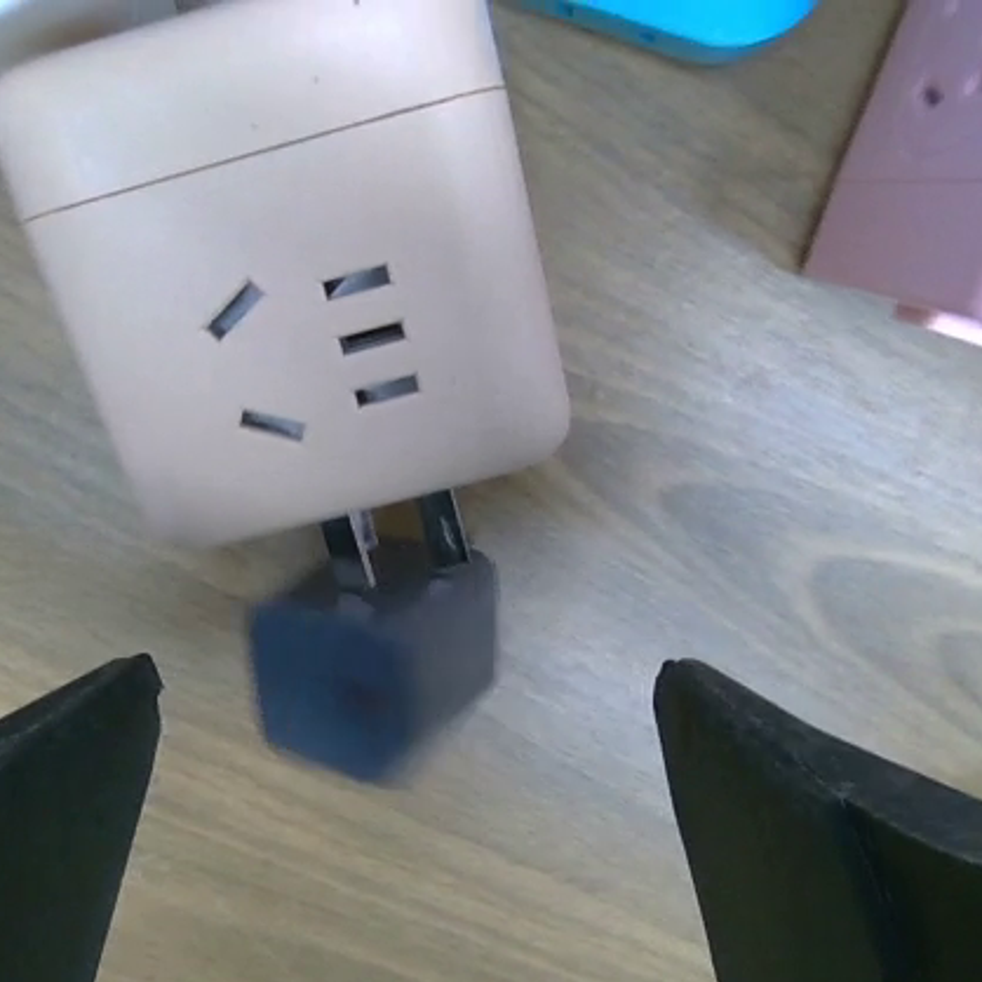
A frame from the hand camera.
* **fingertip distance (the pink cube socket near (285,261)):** 0.069 m.
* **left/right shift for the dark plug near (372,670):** Left: 0.005 m.
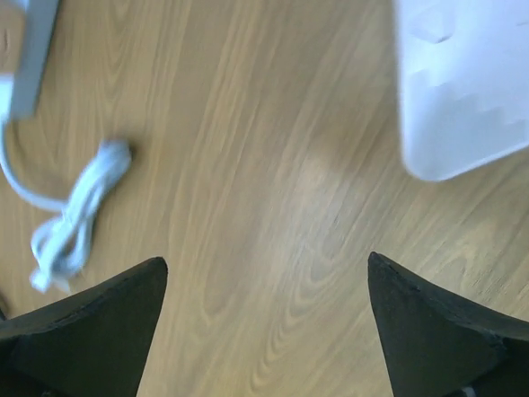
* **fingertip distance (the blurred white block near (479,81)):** 0.121 m.
